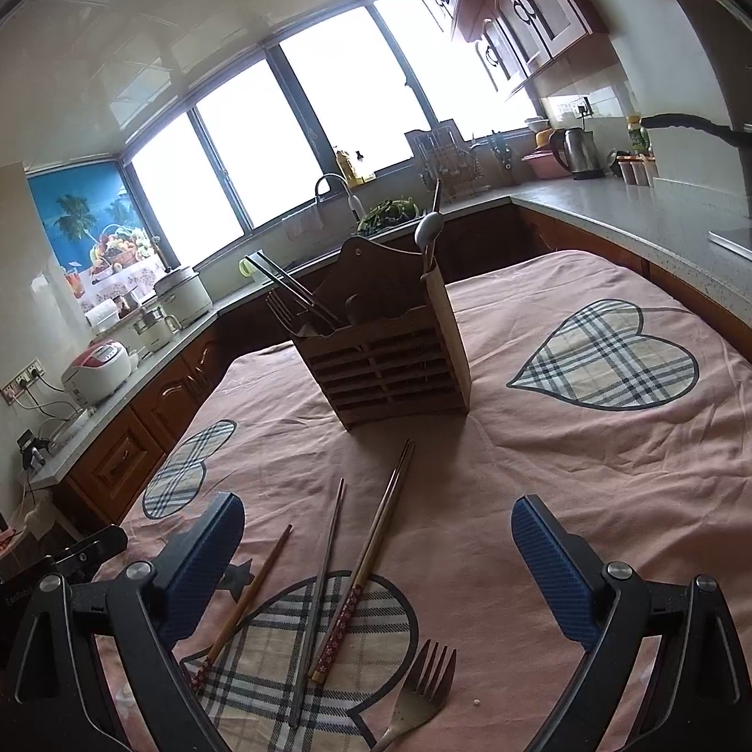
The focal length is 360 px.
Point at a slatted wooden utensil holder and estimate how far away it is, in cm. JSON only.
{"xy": [395, 364], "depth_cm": 33.2}
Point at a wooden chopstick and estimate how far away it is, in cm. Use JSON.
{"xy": [253, 588], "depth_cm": 25.2}
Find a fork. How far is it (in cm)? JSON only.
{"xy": [420, 700], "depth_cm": 14.4}
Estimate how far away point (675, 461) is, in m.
0.182
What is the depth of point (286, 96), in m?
1.529
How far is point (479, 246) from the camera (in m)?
1.286
